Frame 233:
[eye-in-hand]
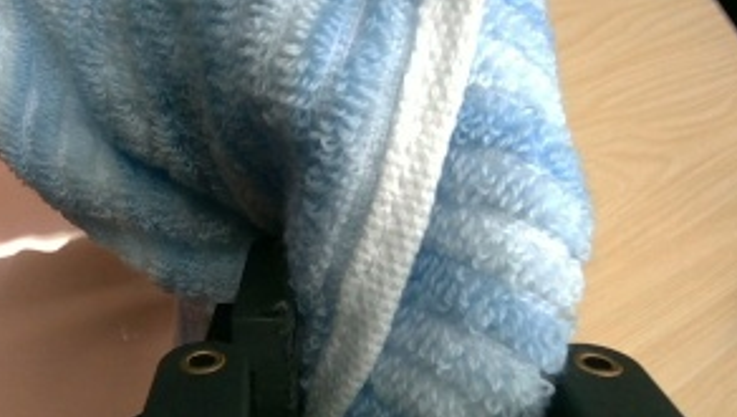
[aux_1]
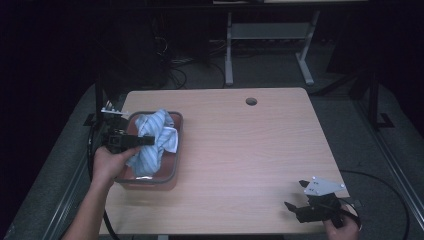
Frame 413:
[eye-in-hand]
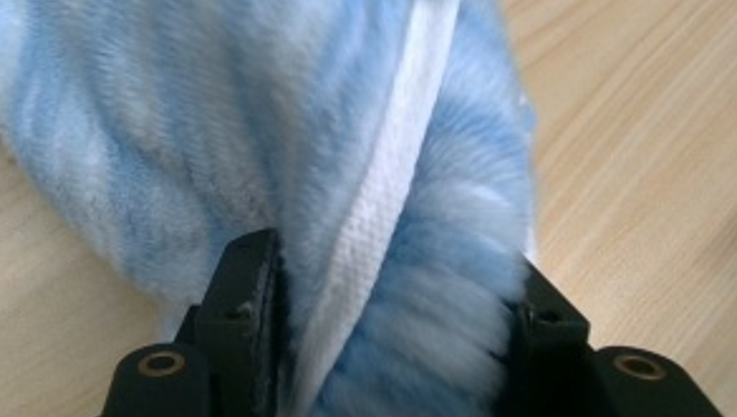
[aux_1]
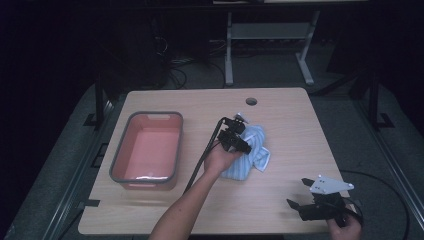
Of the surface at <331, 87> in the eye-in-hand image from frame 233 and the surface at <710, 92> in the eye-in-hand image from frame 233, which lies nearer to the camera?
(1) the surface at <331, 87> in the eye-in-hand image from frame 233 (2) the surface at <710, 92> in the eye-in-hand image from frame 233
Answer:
(1) the surface at <331, 87> in the eye-in-hand image from frame 233
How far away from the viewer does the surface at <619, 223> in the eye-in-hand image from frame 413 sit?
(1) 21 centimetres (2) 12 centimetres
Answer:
(1) 21 centimetres
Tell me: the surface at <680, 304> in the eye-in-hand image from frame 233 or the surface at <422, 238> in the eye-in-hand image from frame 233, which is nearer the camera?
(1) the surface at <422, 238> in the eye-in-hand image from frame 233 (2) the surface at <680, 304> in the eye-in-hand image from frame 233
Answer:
(1) the surface at <422, 238> in the eye-in-hand image from frame 233
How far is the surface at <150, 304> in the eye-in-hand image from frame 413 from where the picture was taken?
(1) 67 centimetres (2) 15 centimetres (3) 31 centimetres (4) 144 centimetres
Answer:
(2) 15 centimetres
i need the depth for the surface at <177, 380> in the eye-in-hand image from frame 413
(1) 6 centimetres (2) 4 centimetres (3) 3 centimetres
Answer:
(1) 6 centimetres
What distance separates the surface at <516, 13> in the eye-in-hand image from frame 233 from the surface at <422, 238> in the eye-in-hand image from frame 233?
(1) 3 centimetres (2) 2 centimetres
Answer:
(1) 3 centimetres
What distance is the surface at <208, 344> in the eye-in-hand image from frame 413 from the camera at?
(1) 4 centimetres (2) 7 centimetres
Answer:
(2) 7 centimetres
